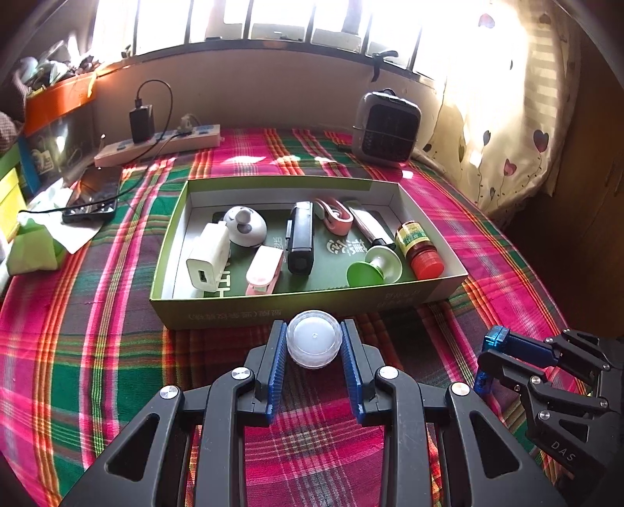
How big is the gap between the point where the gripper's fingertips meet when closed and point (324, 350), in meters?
0.026

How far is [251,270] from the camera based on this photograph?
0.515ft

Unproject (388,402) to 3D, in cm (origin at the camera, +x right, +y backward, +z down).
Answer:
(2.6, -6.8, 4.6)

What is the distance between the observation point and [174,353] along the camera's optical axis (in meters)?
0.131

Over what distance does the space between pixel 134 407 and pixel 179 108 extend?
571 millimetres

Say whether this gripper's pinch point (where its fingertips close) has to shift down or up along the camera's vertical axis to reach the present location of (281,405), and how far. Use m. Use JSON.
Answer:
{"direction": "down", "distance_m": 0.048}

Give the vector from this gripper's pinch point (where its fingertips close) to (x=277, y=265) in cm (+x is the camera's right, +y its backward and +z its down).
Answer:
(-2.3, -3.4, -3.5)

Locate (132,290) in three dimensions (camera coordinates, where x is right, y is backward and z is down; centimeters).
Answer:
(-14.5, -15.5, 2.0)

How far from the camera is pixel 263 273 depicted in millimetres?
156

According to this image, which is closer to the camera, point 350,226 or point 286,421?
point 286,421

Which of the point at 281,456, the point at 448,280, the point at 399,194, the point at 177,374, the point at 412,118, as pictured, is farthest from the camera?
the point at 412,118

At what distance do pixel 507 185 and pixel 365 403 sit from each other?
27.51 inches

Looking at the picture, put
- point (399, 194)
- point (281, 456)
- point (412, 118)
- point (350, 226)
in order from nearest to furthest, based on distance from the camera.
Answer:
point (281, 456) < point (350, 226) < point (399, 194) < point (412, 118)

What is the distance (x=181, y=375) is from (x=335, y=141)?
0.493 m

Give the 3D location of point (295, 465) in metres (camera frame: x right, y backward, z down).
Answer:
(-0.009, -0.099, 0.111)

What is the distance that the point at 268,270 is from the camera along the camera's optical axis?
0.521 feet

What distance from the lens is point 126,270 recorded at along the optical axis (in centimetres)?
16.6

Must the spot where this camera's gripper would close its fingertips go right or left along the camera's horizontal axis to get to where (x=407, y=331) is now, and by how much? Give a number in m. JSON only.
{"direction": "right", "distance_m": 0.075}

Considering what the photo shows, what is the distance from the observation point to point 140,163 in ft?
1.000

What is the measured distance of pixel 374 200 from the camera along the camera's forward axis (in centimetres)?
27.9

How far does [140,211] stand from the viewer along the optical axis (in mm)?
217

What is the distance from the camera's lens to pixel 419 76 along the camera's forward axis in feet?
1.473

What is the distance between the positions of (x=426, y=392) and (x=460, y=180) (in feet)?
2.098

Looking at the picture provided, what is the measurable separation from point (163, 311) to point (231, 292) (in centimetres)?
5.6

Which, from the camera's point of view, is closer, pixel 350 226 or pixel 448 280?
pixel 448 280

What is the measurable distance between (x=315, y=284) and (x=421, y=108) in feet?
2.072

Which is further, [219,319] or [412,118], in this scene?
[412,118]
